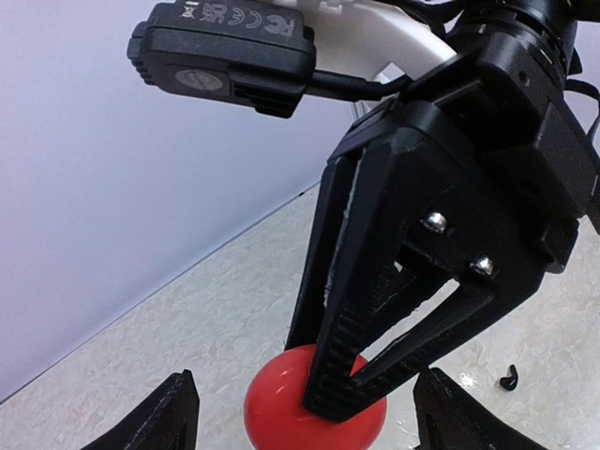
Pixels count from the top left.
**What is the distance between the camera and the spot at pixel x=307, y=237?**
582 millimetres.

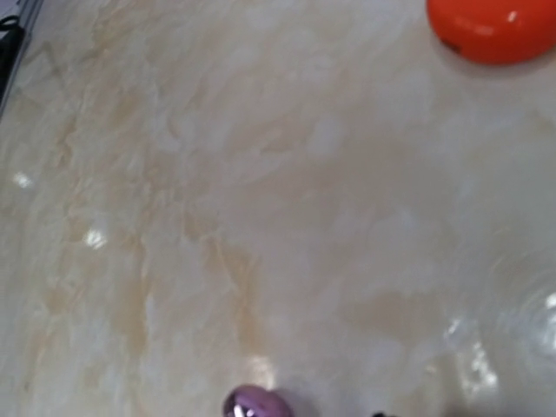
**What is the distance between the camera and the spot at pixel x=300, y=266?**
140 millimetres.

